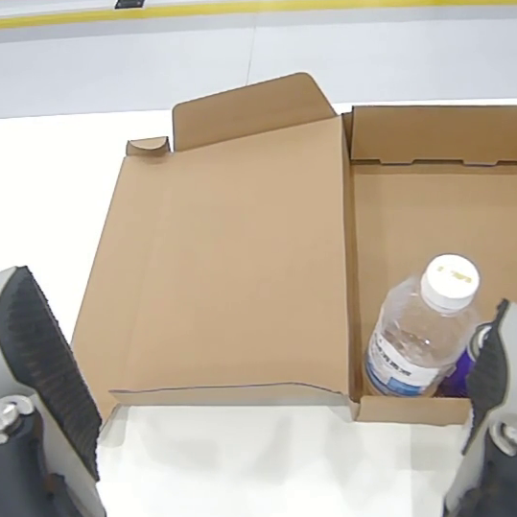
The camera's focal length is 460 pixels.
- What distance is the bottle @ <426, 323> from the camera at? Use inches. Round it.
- It's roughly 11 inches from the lens.
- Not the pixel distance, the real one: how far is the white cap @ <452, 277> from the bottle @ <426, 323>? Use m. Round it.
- I'd say 0.04 meters.
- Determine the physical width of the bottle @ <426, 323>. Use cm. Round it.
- That'd be about 6 centimeters.
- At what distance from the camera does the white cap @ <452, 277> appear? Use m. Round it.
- Roughly 0.26 meters.
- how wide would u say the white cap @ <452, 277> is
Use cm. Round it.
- I'd put it at 3 centimeters.
